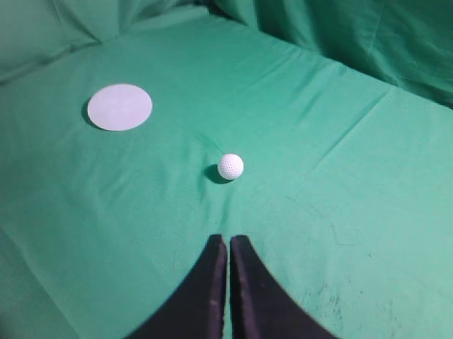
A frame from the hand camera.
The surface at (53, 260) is 0.0 inches above the tabletop.
